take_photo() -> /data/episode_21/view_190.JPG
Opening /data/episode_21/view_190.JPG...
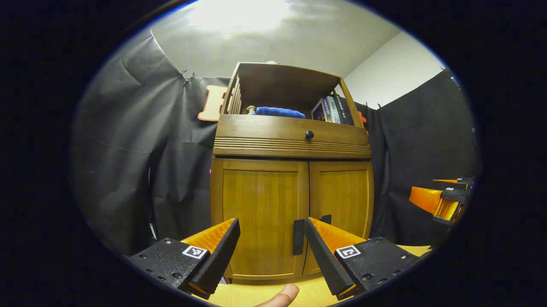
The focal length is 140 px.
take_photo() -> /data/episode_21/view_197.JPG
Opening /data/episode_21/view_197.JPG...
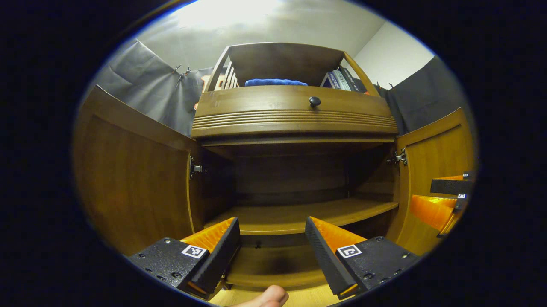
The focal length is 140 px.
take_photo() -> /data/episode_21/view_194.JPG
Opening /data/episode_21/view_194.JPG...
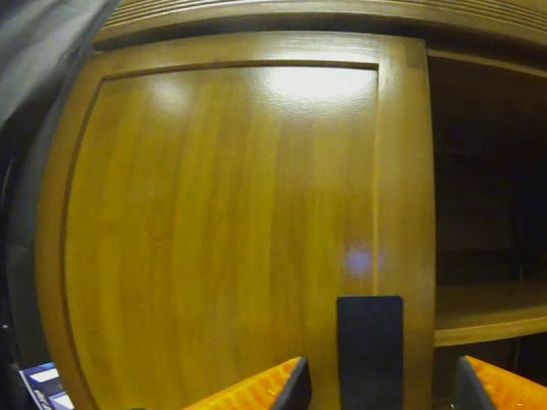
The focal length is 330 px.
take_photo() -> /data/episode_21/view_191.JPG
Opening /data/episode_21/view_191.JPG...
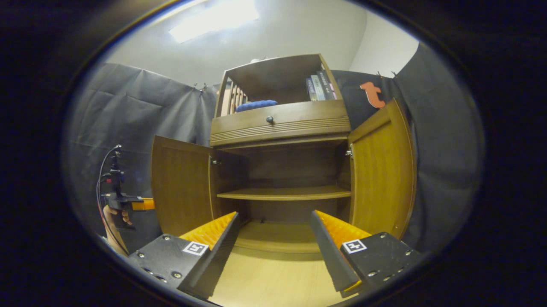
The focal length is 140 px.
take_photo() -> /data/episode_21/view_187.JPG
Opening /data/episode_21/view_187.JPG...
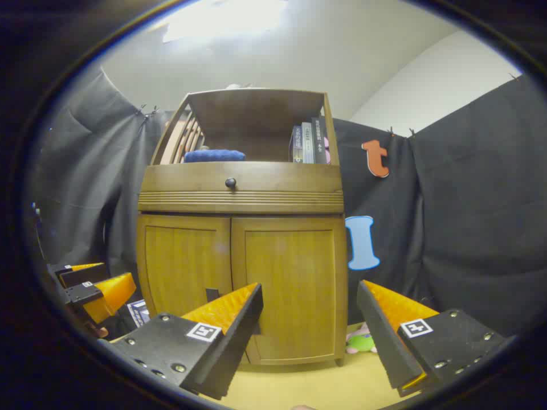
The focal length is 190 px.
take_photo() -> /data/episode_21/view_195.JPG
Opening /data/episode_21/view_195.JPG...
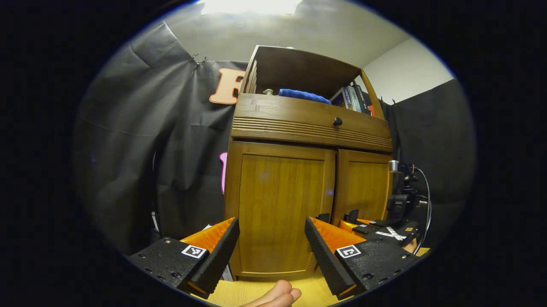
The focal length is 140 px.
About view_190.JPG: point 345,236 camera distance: 8.6 cm
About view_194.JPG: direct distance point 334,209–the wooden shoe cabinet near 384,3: 17.1 cm
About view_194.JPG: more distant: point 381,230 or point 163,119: point 163,119
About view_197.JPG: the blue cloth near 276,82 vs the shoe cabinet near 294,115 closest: the shoe cabinet
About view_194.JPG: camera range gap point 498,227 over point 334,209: 27.7 cm
